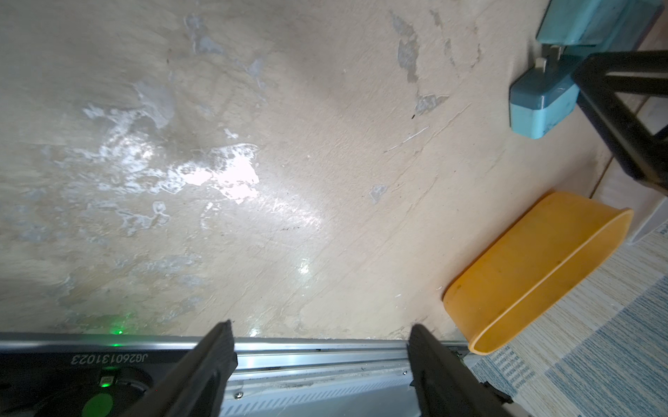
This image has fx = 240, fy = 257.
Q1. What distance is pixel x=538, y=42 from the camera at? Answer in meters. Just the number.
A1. 0.178

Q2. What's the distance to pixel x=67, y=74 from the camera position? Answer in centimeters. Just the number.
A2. 9.0

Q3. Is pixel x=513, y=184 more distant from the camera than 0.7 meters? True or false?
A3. False.

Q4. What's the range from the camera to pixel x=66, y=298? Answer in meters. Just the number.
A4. 0.135

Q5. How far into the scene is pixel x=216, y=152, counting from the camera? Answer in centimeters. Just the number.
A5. 12.8

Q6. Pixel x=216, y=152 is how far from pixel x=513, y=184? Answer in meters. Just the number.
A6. 0.300

